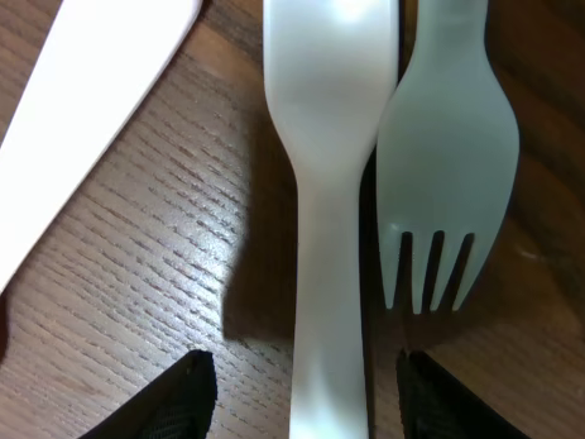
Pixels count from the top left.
**Question:** Work out how the tool tip must move in its own frame to touch the white fork located at (x=447, y=139).
**Answer:** 2.9 cm right; 5.3 cm up; 0.7 cm forward

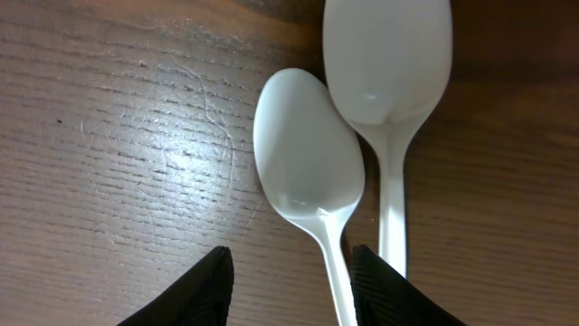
**Question:** Work out how the tool tip must move in its own frame to touch the spoon located at (x=306, y=146).
**Answer:** 0.7 cm right; 3.4 cm up; 2.2 cm forward

